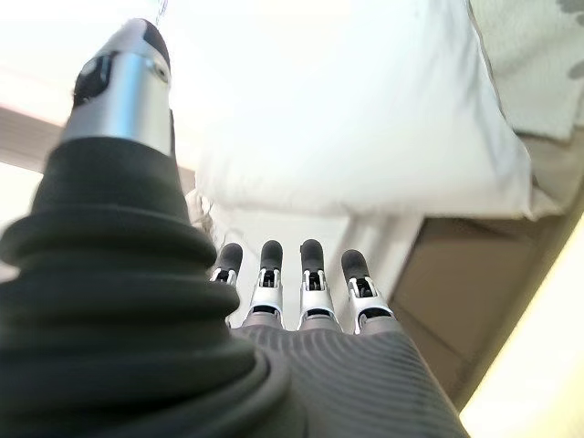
- which farther the surface at (x=259, y=240) or the surface at (x=296, y=269): the surface at (x=259, y=240)
- Euclidean the surface at (x=296, y=269)–the surface at (x=259, y=240): 192 millimetres
